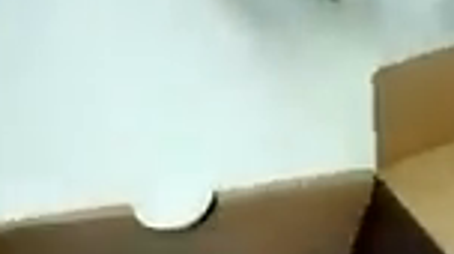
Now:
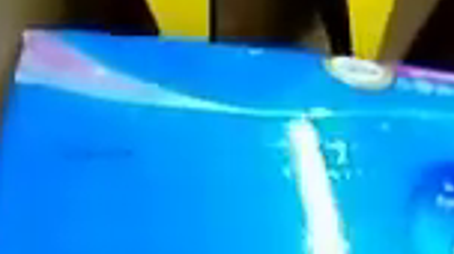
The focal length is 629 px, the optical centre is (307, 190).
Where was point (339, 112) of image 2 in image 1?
moved
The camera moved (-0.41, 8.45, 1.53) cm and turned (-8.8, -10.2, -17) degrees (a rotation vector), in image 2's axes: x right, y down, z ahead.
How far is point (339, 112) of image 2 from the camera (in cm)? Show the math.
In image 1: it moved, so can't triangulate
Depth ≈ 14.6 cm
